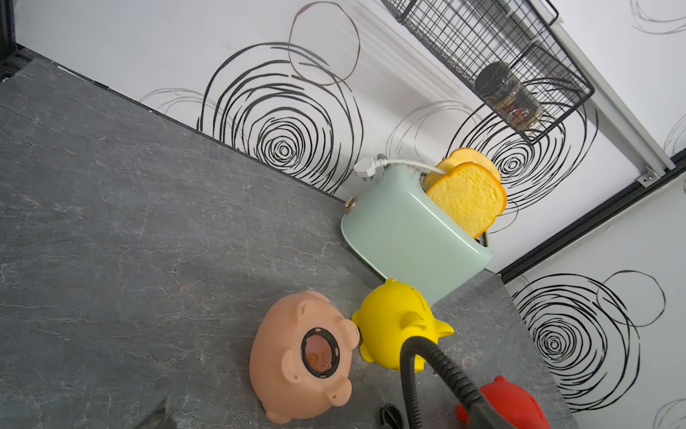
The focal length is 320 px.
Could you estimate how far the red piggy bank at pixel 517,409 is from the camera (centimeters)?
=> Roughly 42.9 centimeters.
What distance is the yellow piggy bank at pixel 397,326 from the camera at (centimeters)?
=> About 40.3 centimeters.
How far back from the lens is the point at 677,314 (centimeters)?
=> Maybe 68.2 centimeters.
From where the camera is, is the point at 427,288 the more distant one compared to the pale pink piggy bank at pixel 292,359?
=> Yes.
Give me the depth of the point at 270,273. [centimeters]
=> Roughly 44.0 centimeters from the viewpoint.
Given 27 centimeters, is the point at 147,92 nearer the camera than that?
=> No.
